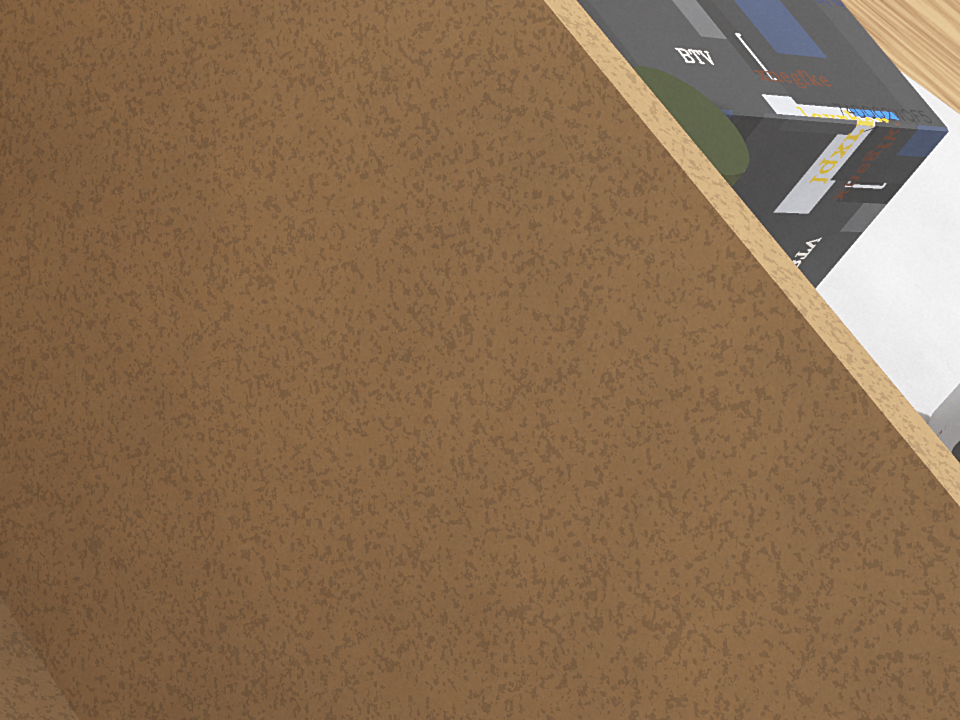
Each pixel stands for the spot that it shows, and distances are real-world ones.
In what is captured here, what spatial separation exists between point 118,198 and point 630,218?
114 millimetres

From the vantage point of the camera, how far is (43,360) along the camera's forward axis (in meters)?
0.556

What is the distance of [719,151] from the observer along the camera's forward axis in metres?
0.578

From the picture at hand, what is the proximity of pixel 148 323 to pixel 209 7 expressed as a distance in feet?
0.188

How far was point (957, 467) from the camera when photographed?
1.448 ft

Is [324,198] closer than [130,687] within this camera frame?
Yes

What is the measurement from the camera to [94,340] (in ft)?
1.794

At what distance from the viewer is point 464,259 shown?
0.490m

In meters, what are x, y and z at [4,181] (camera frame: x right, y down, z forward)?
(-0.088, -0.033, 0.560)

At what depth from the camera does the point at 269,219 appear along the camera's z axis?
1.697ft

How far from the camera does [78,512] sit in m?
0.552

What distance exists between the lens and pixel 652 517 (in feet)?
1.536

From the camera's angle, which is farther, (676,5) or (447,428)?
(676,5)

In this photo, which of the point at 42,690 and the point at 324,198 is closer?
the point at 324,198

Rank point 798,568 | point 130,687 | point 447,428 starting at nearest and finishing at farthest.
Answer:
point 798,568
point 447,428
point 130,687

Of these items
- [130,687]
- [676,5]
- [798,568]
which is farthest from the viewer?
[676,5]

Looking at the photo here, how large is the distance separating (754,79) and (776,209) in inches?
1.77

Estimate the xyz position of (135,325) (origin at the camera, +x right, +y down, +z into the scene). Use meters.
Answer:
(-0.061, -0.006, 0.540)

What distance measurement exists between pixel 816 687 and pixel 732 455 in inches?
1.46

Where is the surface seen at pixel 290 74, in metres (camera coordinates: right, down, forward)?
(-0.032, -0.048, 0.512)

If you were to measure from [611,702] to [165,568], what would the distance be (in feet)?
0.329

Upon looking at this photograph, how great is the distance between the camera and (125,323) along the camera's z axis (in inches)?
21.32
